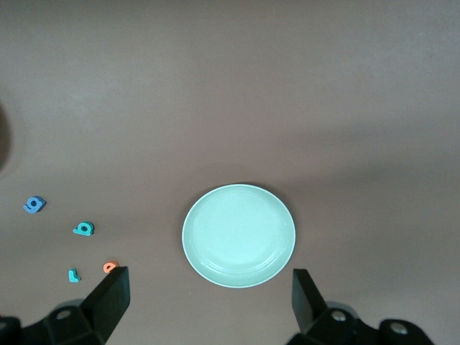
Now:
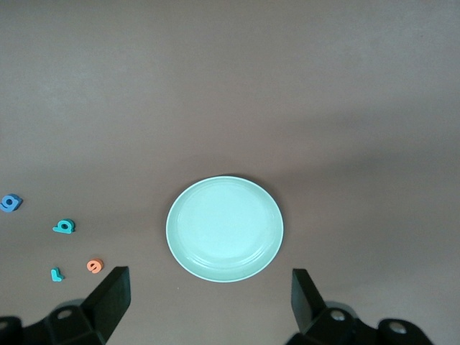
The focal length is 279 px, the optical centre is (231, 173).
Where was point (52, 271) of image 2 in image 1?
[70, 272]
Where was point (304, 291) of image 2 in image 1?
on the gripper
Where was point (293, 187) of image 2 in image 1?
[305, 197]
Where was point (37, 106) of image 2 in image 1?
[65, 114]
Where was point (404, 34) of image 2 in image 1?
[414, 54]
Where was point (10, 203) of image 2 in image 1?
[34, 204]
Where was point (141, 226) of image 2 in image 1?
[157, 230]
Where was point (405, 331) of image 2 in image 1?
on the gripper
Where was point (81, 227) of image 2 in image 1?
[100, 230]
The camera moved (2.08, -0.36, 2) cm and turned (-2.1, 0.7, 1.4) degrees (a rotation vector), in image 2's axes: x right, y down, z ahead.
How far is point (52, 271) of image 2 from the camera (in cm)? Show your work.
Same point in image 1: (70, 272)
Lens distortion: small
Without the rotation = (70, 272) rotated by (2.1, -0.7, -1.4) degrees = (70, 265)
Disparity in x = 70 - 52 = 18 px
Pixels from centre = 70 - 231 = -161 px
Depth = (focal length × move right - pixels from centre × move ahead) / disparity = (279 × 2.08 - (-161) × 2) / 18 = (580.32 - (-322)) / 18 = 902.32 / 18 = 50.1 cm
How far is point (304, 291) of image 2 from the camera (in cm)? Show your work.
Same point in image 1: it moves with the camera, so can't triangulate
Depth ≈ 12.3 cm
